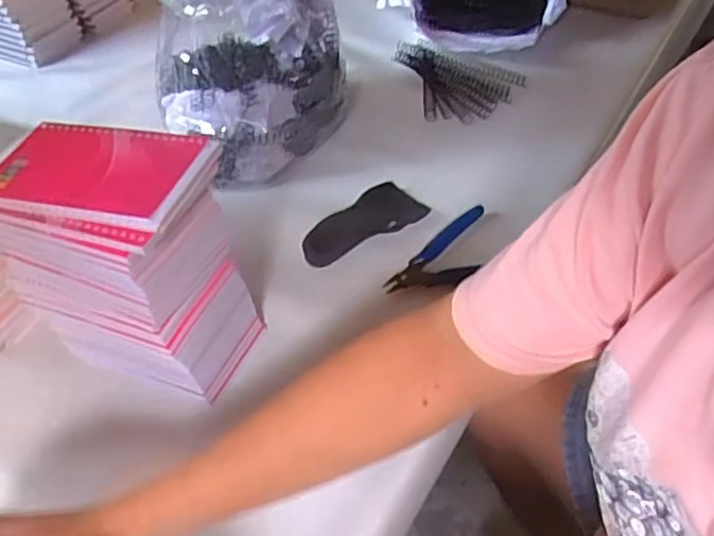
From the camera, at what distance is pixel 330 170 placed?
26.22 inches

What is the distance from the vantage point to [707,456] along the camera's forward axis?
25.9 centimetres

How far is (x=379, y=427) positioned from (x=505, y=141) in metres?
0.396

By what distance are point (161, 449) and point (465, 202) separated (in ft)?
1.097

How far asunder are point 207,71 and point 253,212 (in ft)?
0.430

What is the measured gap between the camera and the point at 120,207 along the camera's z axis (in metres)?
0.375

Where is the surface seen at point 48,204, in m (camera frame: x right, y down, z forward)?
(-0.179, -0.037, 0.385)

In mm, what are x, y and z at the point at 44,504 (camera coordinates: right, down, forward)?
(-212, 160, 450)

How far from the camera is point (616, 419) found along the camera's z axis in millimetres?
307

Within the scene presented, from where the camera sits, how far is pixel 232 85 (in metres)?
0.591

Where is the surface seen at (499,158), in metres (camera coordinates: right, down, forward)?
(0.139, -0.107, 0.652)

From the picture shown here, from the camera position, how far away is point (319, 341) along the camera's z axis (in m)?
0.520

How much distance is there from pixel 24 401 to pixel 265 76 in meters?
0.339

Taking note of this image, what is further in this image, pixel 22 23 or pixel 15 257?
pixel 22 23

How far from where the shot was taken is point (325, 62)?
59.2 cm

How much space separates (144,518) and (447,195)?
38.9cm

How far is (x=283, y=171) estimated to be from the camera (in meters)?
0.656

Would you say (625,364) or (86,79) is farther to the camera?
(86,79)

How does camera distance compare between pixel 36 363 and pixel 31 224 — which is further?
pixel 36 363

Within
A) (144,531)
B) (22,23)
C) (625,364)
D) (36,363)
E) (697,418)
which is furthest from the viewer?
(22,23)

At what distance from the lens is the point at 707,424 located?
0.257 m

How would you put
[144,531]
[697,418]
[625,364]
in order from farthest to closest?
[144,531]
[625,364]
[697,418]

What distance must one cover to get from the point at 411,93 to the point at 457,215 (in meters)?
0.203
